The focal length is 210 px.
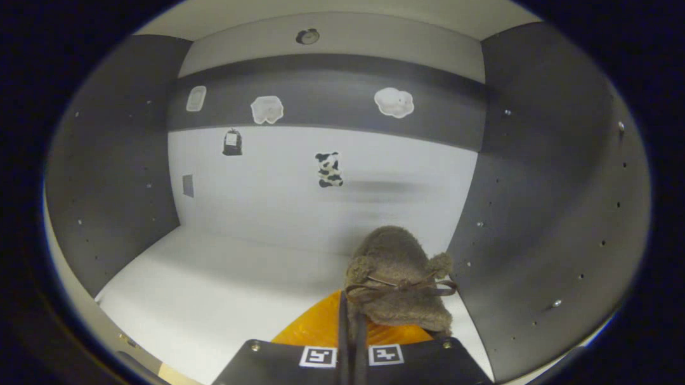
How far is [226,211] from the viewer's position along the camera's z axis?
28.5cm

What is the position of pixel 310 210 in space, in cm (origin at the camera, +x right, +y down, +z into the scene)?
(-4.4, 2.7, 27.6)

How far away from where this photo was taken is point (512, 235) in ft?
0.488

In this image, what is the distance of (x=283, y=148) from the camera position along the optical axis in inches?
9.87

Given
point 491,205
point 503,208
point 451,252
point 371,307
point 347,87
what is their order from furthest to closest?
point 451,252
point 347,87
point 491,205
point 503,208
point 371,307

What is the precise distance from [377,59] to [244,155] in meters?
0.226

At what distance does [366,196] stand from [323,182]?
0.059m

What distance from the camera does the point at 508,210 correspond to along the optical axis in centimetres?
16.2

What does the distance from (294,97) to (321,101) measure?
0.117 ft

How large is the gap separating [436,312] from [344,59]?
300mm

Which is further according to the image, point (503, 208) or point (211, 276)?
point (211, 276)

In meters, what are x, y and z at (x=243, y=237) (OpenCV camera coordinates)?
(-0.161, 0.080, 0.298)

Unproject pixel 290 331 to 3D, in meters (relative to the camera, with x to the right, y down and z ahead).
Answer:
(-0.027, 0.079, 0.078)

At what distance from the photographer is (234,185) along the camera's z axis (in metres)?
0.271

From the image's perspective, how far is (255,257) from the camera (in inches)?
10.33

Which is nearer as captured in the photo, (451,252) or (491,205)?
(491,205)

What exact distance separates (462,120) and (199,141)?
1.239 ft

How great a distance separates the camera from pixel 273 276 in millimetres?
230

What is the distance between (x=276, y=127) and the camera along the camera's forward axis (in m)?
0.242

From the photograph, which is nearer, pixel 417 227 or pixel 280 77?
pixel 280 77

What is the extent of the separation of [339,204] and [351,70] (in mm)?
200

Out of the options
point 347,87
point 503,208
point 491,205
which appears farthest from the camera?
point 347,87

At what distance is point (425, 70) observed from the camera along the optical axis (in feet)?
0.672
